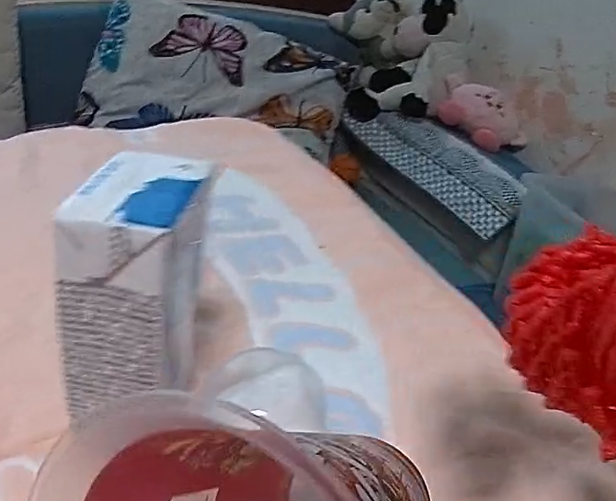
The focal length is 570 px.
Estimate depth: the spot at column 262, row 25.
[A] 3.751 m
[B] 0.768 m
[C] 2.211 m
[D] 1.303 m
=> [D] 1.303 m
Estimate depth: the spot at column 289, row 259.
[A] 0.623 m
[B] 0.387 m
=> [B] 0.387 m
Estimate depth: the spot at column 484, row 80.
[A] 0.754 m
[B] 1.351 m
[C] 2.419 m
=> [B] 1.351 m
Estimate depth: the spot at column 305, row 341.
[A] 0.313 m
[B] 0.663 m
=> [A] 0.313 m
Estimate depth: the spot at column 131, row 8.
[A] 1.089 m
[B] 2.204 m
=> [A] 1.089 m
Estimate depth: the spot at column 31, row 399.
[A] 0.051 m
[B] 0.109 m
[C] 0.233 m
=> [C] 0.233 m
